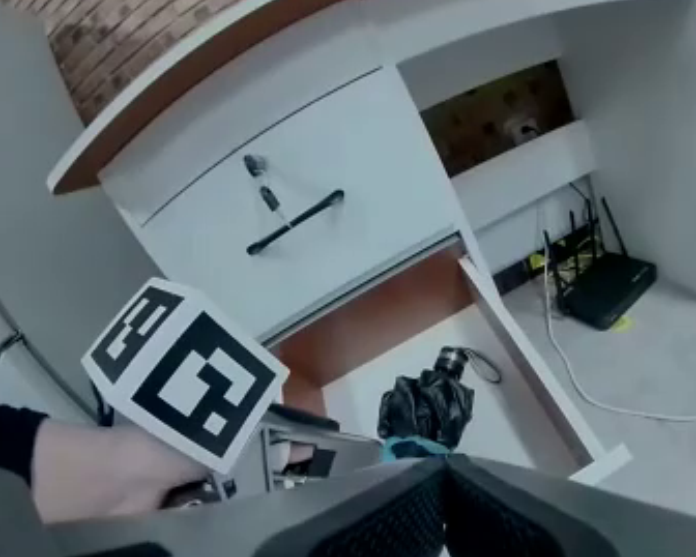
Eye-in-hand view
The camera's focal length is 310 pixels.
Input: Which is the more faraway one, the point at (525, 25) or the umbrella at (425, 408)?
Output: The point at (525, 25).
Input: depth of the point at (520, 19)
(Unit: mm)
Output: 254 mm.
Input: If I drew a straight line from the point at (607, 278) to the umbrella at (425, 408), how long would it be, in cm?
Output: 66.4 cm.
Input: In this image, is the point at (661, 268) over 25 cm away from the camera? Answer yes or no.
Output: Yes.
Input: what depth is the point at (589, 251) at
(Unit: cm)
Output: 77.4 cm.
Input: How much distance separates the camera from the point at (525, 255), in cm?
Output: 83.5 cm.
